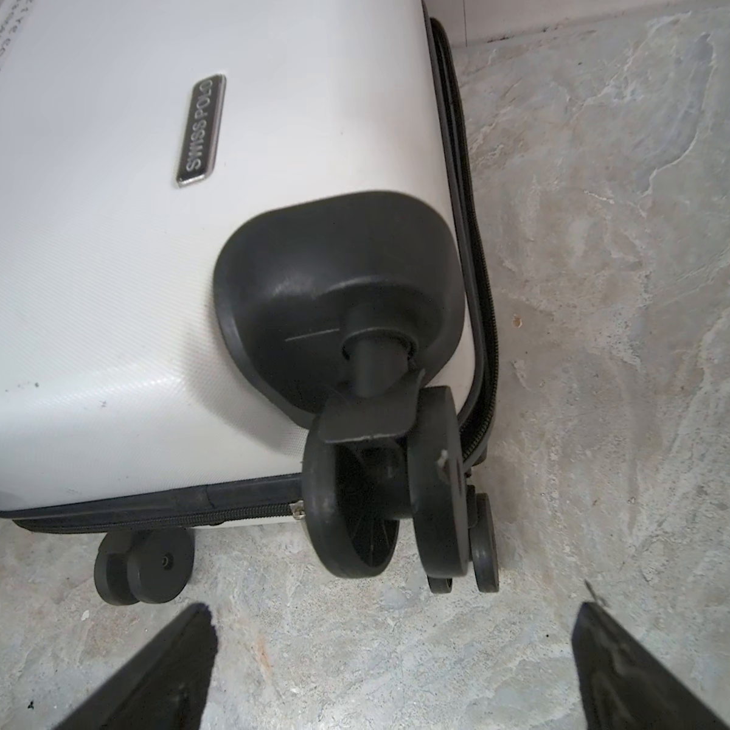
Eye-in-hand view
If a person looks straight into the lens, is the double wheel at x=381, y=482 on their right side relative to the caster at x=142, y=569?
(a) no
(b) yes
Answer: (a)
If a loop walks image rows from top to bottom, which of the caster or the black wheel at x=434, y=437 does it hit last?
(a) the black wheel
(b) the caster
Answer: (b)
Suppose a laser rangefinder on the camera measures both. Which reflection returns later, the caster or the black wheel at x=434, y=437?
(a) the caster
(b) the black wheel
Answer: (a)
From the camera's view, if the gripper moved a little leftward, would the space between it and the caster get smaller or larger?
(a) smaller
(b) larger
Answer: (a)
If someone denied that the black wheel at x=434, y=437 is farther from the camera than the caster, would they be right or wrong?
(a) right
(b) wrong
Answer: (a)
